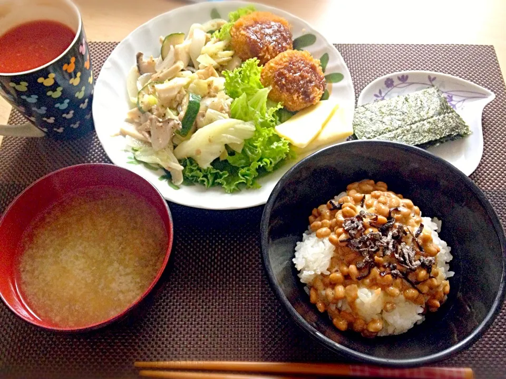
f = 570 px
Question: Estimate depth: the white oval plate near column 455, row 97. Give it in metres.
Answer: about 0.538 m

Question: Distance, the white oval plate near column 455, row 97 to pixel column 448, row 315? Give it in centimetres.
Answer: about 22.8 cm

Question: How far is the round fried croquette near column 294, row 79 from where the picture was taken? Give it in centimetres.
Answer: about 49.1 cm

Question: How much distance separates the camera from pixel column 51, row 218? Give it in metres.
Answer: about 0.431 m

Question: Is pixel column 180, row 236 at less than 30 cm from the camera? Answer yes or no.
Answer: no

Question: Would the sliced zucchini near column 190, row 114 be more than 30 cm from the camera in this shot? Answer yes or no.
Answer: yes

